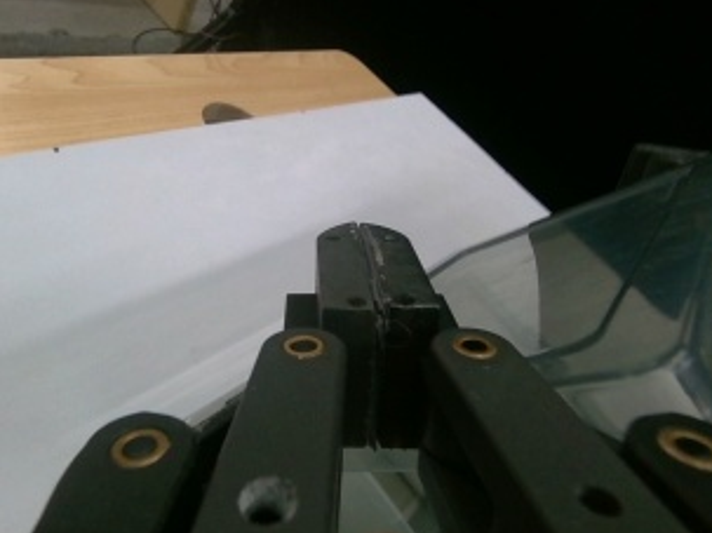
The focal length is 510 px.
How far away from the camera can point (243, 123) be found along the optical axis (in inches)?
13.75

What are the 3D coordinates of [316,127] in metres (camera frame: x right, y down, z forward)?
(-0.032, -0.108, 0.394)

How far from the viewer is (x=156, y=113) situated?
13.36 inches

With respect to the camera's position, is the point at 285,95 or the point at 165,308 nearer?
the point at 165,308

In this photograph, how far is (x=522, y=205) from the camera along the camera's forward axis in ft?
1.63

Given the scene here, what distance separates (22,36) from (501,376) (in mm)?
1728

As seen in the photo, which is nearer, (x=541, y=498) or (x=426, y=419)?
(x=541, y=498)

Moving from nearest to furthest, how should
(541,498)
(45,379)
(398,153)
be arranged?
(541,498), (45,379), (398,153)

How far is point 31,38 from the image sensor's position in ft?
4.44

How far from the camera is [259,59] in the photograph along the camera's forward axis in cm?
46.2

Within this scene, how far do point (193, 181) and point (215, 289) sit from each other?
0.08m

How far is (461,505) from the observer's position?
68 mm

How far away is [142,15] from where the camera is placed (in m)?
1.72

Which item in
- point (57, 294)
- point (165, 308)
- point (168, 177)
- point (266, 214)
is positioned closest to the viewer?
point (57, 294)

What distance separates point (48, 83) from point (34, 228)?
0.472 feet

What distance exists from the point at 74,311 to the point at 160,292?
0.04m

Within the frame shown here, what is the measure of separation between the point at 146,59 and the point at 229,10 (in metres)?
1.17

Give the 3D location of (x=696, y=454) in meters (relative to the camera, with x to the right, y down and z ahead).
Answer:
(0.038, 0.021, 0.061)

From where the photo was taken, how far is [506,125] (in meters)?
0.88

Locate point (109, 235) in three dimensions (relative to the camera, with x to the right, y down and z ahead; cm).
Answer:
(-11.7, -1.4, 23.1)

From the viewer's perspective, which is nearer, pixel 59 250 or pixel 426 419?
pixel 426 419

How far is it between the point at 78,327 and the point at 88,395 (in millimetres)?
30

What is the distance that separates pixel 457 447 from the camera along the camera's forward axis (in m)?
0.07
